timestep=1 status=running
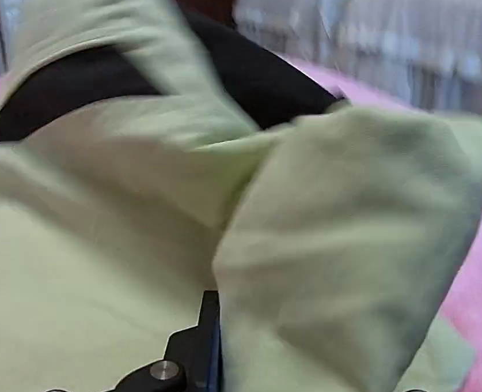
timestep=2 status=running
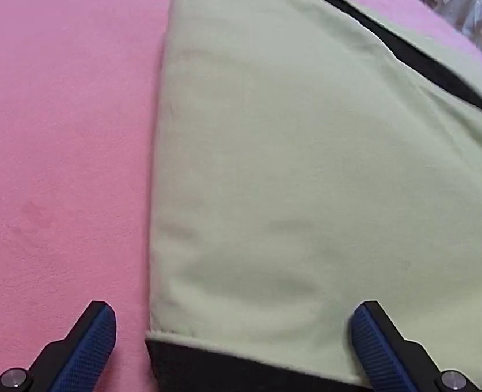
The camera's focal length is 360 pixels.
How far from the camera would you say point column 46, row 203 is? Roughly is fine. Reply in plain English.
Depth: 6 inches.
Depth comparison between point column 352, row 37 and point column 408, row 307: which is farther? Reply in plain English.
Point column 352, row 37 is further.
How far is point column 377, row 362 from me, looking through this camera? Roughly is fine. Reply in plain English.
About 3 inches from the camera.
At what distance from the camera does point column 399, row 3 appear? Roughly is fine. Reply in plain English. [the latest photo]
About 25 inches from the camera.
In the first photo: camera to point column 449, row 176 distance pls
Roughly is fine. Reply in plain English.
It's 3 inches away.
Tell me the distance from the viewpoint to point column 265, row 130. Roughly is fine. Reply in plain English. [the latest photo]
The camera is 6 inches from point column 265, row 130.
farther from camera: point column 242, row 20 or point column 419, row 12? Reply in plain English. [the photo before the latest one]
The more distant is point column 242, row 20.
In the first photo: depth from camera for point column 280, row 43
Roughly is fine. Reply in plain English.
60 inches from the camera.
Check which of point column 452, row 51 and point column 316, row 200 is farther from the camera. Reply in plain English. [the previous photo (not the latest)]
My answer is point column 452, row 51.
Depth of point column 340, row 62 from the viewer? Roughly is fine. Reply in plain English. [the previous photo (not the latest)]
It's 47 inches away.
